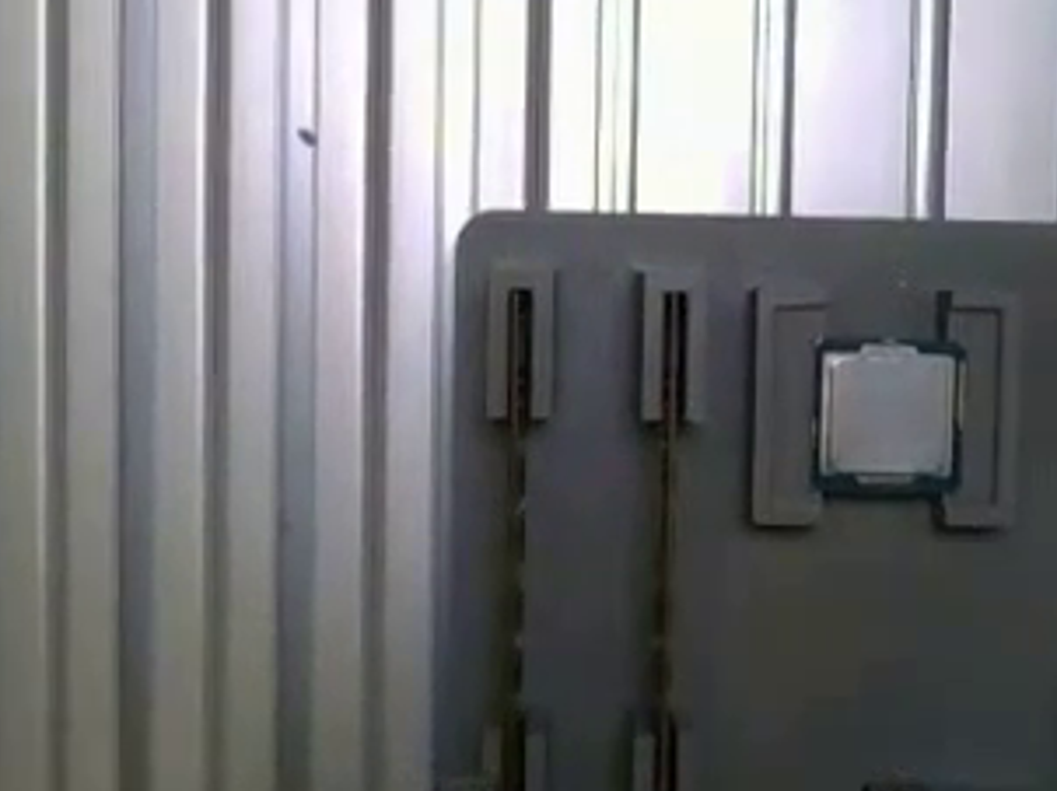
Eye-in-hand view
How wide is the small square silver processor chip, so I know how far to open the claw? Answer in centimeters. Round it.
3 cm.
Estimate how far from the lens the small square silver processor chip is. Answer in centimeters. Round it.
33 cm.
